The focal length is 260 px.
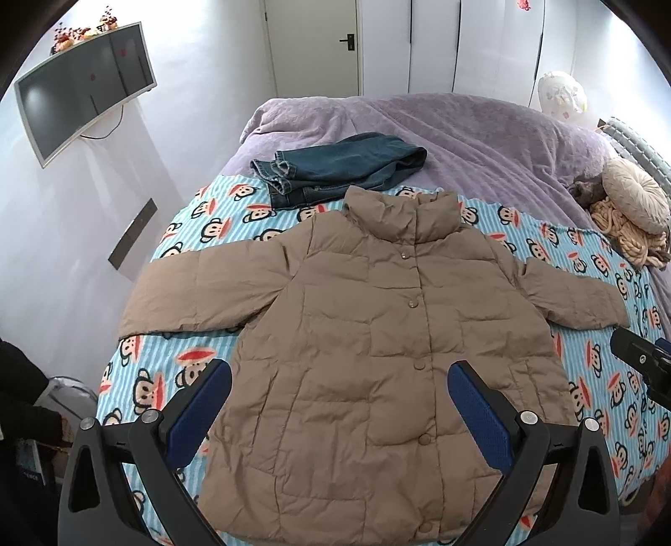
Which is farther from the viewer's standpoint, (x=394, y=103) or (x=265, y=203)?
(x=394, y=103)

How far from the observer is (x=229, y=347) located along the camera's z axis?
275 mm

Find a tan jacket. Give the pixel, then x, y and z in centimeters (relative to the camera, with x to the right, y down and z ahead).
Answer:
(378, 336), at (4.3, 5.3, 26.6)

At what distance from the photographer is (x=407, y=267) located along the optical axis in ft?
1.036

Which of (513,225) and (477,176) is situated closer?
(513,225)

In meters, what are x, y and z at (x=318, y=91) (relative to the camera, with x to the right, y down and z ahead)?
(-0.070, -0.730, 0.779)

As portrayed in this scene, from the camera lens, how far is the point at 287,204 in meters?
0.419

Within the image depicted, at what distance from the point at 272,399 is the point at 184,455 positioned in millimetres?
182

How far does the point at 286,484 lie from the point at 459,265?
1.072 ft

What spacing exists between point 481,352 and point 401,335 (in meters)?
0.097

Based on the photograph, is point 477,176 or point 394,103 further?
point 394,103

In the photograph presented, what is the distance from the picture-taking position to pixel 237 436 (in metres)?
0.211

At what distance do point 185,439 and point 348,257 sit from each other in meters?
0.279

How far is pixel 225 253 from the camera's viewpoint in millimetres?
347

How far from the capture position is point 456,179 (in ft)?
1.636

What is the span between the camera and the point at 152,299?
0.310 metres

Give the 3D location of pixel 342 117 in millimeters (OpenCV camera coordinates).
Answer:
(15, -486, 640)

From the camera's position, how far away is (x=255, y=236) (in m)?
0.385
